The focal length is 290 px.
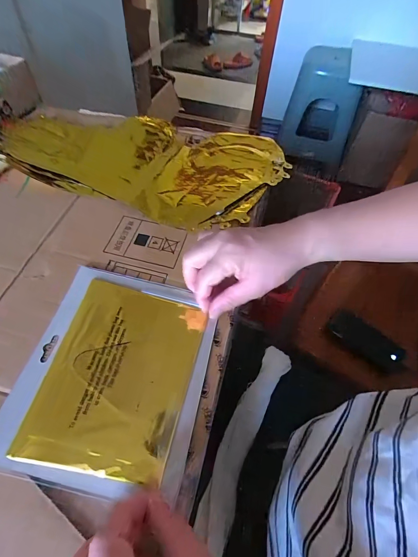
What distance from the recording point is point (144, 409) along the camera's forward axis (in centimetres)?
25.4

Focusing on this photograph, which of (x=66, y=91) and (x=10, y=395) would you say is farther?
(x=66, y=91)

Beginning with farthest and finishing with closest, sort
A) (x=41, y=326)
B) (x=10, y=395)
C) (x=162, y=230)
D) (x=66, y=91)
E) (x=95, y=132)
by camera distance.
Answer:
1. (x=66, y=91)
2. (x=95, y=132)
3. (x=162, y=230)
4. (x=41, y=326)
5. (x=10, y=395)

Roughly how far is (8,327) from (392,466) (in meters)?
0.36

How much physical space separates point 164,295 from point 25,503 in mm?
203

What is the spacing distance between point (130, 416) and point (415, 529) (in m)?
0.20

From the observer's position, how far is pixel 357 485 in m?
0.24

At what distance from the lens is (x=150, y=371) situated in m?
0.27

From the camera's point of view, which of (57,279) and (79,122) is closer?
(57,279)

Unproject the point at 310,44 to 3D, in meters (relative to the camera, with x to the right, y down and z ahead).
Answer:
(0.552, -1.277, 1.638)

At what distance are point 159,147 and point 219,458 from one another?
1.672 ft

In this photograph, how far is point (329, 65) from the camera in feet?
4.63

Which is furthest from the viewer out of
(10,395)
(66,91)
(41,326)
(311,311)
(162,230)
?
(66,91)

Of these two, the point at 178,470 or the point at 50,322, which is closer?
the point at 178,470

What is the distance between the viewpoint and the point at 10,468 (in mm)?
223

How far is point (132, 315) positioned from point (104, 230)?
0.13 meters

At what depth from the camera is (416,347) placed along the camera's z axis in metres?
0.61

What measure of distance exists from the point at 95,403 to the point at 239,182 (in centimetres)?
34.2

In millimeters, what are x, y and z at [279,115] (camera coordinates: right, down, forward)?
(460, -1071, 1958)

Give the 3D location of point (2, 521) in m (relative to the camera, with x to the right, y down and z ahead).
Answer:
(-0.150, 0.177, 0.207)

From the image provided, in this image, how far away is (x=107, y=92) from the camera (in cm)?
119.6

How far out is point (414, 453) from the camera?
0.20 meters

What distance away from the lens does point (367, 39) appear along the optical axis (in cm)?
145.9
